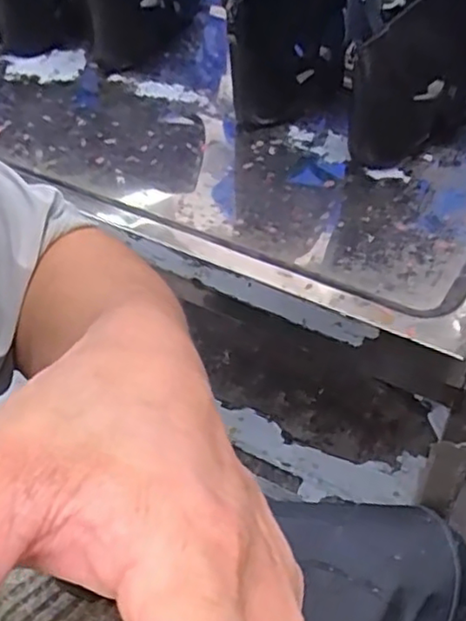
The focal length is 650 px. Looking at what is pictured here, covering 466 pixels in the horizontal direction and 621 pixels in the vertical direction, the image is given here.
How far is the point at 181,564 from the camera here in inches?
4.54

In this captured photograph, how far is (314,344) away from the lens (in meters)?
0.493

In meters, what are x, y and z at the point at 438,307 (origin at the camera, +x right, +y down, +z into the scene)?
(0.145, -0.002, 0.450)

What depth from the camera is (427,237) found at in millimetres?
513

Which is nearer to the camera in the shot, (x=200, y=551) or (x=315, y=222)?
(x=200, y=551)

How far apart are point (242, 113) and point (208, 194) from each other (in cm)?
12.5

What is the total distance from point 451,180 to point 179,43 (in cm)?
40.2

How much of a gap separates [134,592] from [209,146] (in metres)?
0.561

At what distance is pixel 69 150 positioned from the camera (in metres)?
0.642

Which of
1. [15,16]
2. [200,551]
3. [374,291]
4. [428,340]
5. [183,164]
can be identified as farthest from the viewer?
[15,16]

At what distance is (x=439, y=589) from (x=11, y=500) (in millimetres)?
430

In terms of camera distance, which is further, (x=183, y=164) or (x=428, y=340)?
(x=183, y=164)

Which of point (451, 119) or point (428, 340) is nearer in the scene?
point (428, 340)

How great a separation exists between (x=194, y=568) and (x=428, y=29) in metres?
0.473

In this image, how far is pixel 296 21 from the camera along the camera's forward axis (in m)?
0.654

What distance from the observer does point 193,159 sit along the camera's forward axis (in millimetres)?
621

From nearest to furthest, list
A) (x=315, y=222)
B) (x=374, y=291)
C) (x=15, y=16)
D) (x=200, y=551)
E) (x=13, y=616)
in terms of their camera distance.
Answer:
(x=200, y=551) < (x=13, y=616) < (x=374, y=291) < (x=315, y=222) < (x=15, y=16)

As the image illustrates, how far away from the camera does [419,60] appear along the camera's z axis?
50.9cm

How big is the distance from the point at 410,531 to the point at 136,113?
0.488 m

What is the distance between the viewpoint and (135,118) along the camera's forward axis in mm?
689

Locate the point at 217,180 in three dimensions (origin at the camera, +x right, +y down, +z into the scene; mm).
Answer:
(-13, -116, 603)

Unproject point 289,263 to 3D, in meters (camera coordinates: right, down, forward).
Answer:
(0.044, -0.035, 0.503)

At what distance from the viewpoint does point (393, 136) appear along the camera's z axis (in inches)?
22.49
